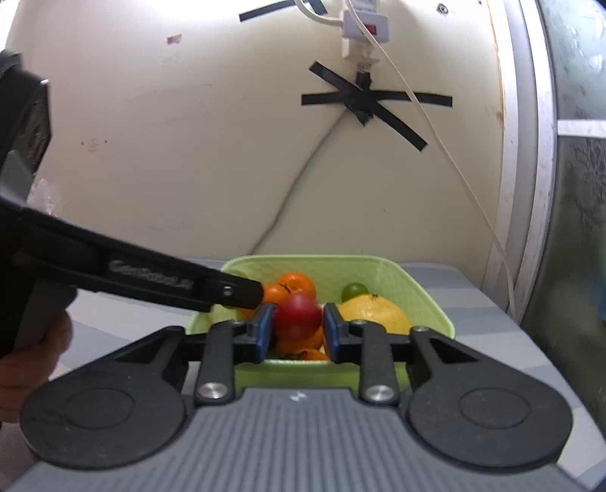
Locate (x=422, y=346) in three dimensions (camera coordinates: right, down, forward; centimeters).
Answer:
(3.8, 3.0, 7.7)

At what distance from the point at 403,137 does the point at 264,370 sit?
36.9 centimetres

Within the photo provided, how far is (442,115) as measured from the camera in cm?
35.6

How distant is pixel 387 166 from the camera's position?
1.283 ft

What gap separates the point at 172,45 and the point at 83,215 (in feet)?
1.255

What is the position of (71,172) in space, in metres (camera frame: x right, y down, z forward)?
(-0.483, -0.158, 0.443)

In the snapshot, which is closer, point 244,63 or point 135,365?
point 135,365

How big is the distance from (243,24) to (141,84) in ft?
0.668

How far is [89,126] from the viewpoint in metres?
0.410

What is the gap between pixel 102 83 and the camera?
38.1 cm

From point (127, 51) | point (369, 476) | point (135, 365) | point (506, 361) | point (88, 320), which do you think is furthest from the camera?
point (127, 51)

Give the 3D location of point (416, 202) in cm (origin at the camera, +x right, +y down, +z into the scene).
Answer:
(17.9, -6.7, 40.2)

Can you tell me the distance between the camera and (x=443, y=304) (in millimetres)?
288

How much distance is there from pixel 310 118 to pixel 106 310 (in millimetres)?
369

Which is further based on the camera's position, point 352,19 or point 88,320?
point 352,19

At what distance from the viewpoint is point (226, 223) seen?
44.4cm

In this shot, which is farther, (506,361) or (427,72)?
(427,72)

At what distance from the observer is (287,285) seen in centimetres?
26.3

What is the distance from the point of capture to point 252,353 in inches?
3.62

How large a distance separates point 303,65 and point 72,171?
0.504 m

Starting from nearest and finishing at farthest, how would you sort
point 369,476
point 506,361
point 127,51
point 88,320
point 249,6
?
1. point 369,476
2. point 506,361
3. point 88,320
4. point 249,6
5. point 127,51

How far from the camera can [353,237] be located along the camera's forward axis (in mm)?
430

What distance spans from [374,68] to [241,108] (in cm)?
20.8
